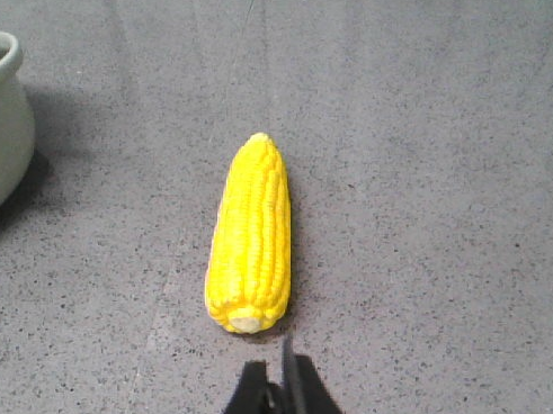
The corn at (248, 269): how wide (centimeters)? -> 4.8 cm
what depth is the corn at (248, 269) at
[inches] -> 12.6 in
